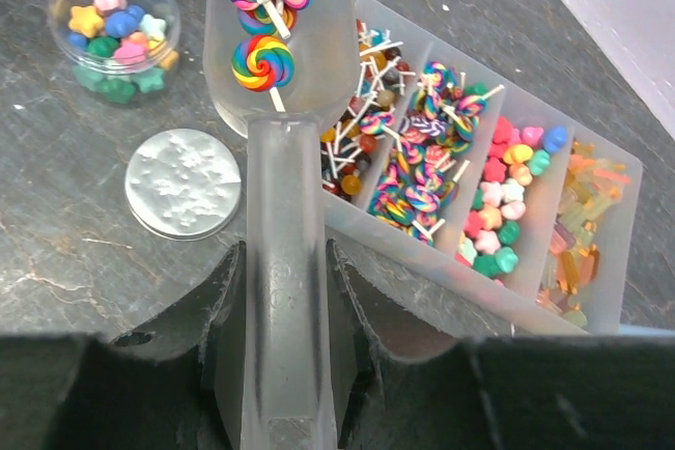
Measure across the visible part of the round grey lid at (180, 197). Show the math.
Physical size ≈ 8.3 cm
Edge pixels: (176, 239), (189, 130)
Size in the image = √((189 - 176)² + (239 - 130)²) = 110 px
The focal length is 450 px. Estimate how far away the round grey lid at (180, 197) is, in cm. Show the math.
Distance = focal length × physical size / size in the image = 450 × 8.3 / 110 = 34.0 cm
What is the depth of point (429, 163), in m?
0.375
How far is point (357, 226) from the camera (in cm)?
32.8
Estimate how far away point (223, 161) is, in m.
0.337
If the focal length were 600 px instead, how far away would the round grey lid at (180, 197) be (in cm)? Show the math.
Distance = focal length × physical size / size in the image = 600 × 8.3 / 110 = 45.3 cm
